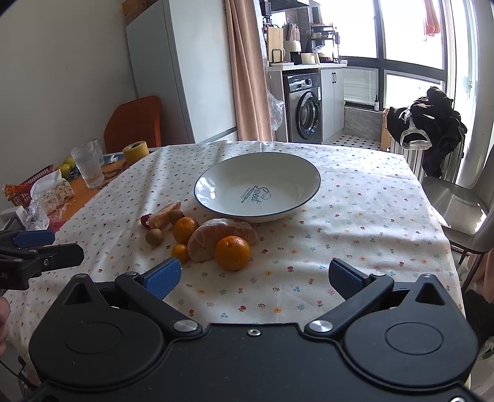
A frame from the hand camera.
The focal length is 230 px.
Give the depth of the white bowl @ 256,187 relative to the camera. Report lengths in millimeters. 402 millimeters.
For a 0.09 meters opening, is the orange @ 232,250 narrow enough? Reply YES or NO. YES
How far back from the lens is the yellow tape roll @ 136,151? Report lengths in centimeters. 60.3 centimeters.
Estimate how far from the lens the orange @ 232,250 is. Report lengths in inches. 10.0 inches or so.
